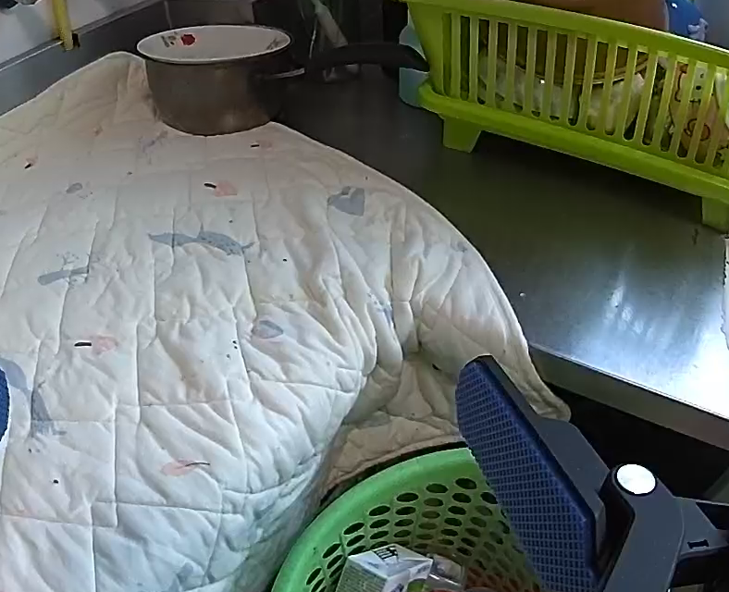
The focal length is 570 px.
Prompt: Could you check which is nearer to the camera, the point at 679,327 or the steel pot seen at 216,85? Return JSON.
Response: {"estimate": "point at 679,327"}

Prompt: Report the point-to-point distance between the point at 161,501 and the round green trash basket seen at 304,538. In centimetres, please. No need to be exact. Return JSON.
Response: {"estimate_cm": 10}

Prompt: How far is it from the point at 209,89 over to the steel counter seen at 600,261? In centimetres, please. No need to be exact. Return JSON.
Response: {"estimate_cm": 44}

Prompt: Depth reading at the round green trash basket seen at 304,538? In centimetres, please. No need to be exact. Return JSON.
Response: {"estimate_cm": 36}

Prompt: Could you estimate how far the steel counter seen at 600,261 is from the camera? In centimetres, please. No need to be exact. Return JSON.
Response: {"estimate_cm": 47}

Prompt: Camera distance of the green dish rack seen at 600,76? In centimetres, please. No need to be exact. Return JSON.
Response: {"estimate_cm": 47}

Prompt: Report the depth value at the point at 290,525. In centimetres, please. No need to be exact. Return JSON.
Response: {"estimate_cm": 45}

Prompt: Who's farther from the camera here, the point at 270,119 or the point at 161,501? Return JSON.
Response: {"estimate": "point at 270,119"}

